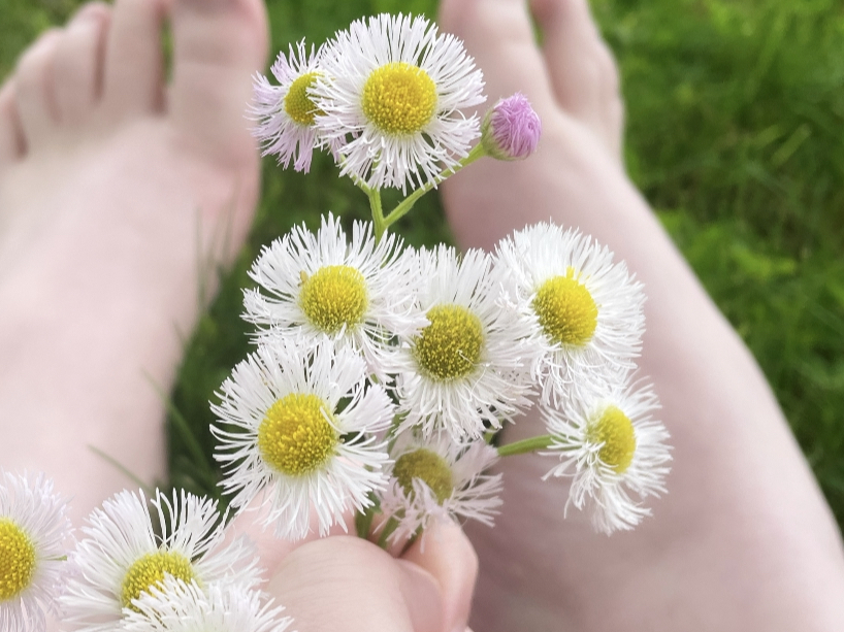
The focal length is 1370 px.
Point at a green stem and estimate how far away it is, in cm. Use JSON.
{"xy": [428, 188], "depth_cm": 15.6}
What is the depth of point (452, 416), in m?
0.153
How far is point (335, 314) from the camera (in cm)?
15.5
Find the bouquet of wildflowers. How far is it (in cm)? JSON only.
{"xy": [327, 409], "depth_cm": 15.3}
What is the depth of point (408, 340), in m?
0.157
